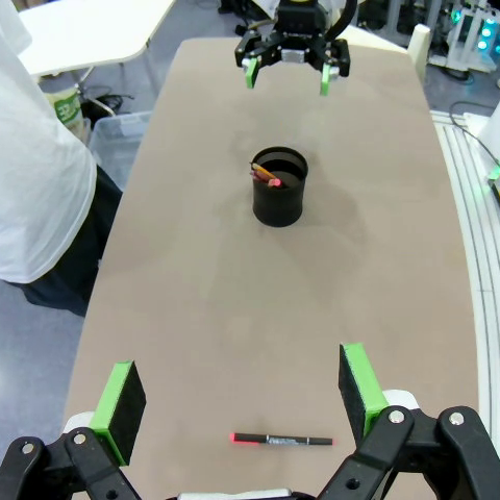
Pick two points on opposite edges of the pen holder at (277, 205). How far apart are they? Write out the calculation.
Real size ≈ 12.3 cm
Edge pixels: (280, 147), (280, 226)
Size in the image = 226 - 147 = 79 px
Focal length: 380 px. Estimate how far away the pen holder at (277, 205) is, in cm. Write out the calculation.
Distance from the camera = focal length × real size / size in the image = 380 × 12.3 / 79 = 59.2 cm
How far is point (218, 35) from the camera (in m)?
2.407
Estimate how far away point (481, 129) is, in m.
0.836
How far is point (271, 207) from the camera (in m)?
0.557
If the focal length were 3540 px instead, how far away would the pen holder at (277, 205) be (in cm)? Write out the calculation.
Distance from the camera = focal length × real size / size in the image = 3540 × 12.3 / 79 = 551.2 cm
